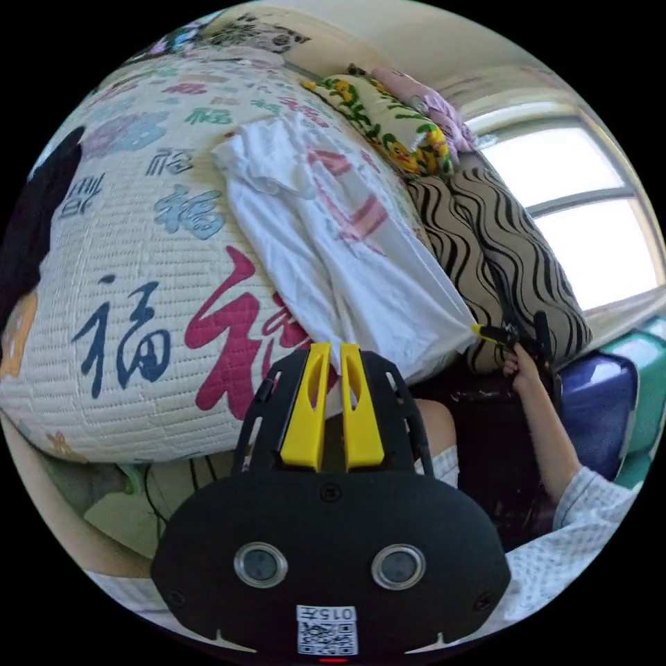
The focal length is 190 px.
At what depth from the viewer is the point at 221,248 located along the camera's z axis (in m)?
0.172

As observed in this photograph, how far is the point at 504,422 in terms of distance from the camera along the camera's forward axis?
38.3cm

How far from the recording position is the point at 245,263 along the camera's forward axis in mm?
190

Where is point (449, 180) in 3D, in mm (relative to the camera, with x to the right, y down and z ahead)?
(584, -831, 707)

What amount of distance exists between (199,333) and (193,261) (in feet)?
0.238

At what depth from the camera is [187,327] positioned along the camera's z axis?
142 mm

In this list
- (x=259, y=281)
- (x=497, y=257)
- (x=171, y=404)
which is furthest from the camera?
(x=497, y=257)

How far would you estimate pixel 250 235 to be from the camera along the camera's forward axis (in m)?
0.191

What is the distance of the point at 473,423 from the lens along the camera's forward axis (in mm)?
438

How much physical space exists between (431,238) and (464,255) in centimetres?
17.5

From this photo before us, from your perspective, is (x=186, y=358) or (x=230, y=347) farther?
(x=230, y=347)

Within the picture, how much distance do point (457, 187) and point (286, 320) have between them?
1.103m

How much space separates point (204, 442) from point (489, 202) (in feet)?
3.930

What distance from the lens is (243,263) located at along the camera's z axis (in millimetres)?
188

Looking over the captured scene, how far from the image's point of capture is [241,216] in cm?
18.2

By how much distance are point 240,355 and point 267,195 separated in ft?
0.693

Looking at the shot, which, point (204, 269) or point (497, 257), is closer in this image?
point (204, 269)

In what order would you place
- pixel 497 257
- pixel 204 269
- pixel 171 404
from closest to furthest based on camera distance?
pixel 171 404 → pixel 204 269 → pixel 497 257

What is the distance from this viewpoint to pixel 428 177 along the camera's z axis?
29.63 inches

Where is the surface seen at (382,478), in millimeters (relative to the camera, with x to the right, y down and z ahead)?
(14, 41, 49)

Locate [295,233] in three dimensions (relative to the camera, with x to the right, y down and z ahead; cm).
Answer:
(-5.5, -14.0, 23.0)

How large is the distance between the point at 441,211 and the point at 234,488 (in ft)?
3.521

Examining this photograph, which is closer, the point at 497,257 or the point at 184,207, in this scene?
the point at 184,207
